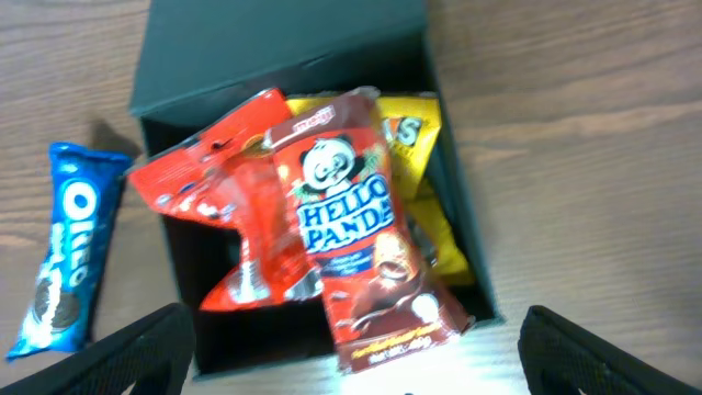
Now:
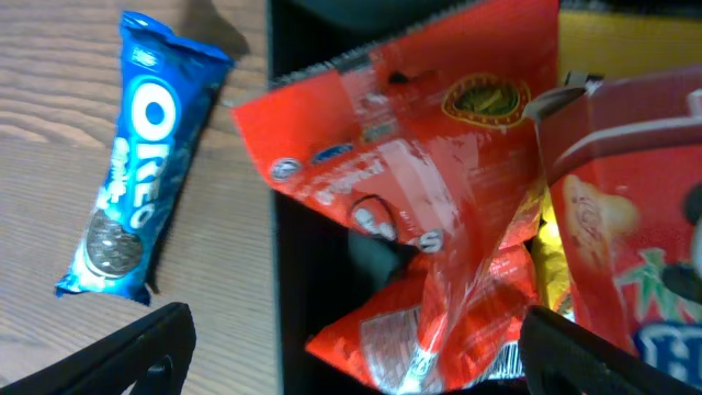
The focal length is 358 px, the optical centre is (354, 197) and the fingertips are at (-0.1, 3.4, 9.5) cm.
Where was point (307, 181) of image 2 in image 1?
[175, 202]
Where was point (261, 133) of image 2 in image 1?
[147, 184]
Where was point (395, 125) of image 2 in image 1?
[217, 167]
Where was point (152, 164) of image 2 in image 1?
[82, 236]
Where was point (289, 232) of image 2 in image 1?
[175, 239]
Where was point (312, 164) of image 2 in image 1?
[177, 193]
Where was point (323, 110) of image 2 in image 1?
[179, 167]
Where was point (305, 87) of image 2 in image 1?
[167, 158]
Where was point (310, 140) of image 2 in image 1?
[176, 183]
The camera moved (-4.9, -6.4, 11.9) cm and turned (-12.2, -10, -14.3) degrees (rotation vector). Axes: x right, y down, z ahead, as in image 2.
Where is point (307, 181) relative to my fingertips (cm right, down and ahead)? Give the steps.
Match in image 1: (175, 202)
Lens distortion: small
Without the rotation = (175, 202) rotated by (12.2, 10, 14.3) degrees = (256, 92)
Disparity in y = 92 − 181 = -89 px
Pixels from centre = 92 − 197 = -105 px
Depth = (focal length × move down − pixels from centre × move ahead) ÷ disparity = (358 × (-6.4) − (-105) × 11.9) ÷ (-89) = (-2291.2 − (-1249.5)) ÷ (-89) = -1041.7 ÷ (-89) = 11.7 cm
Right of the camera = (x − centre x) × depth ÷ focal length = (307 − 354) × 11.7 ÷ 358 = -1.5 cm
Down from the camera = (y − centre y) × depth ÷ focal length = (181 − 197) × 11.7 ÷ 358 = -0.5 cm
Offset = (right, down, depth) − fingertips = (-1.5, -0.5, 11.7) − (-0.1, 3.4, 9.5) = (-1.4, -3.9, 2.2) cm
Between the fingers? no
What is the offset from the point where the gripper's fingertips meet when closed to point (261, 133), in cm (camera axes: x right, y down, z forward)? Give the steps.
Match in image 1: (147, 184)
Lens distortion: small
Without the rotation = (147, 184) rotated by (12.2, 10, 14.3) degrees = (234, 68)
Disparity in y = 68 − 133 = -65 px
Pixels from centre = 68 − 197 = -129 px
Depth = (focal length × move down − pixels from centre × move ahead) ÷ disparity = (358 × (-6.4) − (-129) × 11.9) ÷ (-65) = (-2291.2 − (-1535.1)) ÷ (-65) = -756.1 ÷ (-65) = 11.6 cm
Right of the camera = (x − centre x) × depth ÷ focal length = (261 − 354) × 11.6 ÷ 358 = -3.0 cm
Down from the camera = (y − centre y) × depth ÷ focal length = (133 − 197) × 11.6 ÷ 358 = -2.1 cm
Offset = (right, down, depth) − fingertips = (-3.0, -2.1, 11.6) − (-0.1, 3.4, 9.5) = (-2.9, -5.5, 2.1) cm
Between the fingers? no
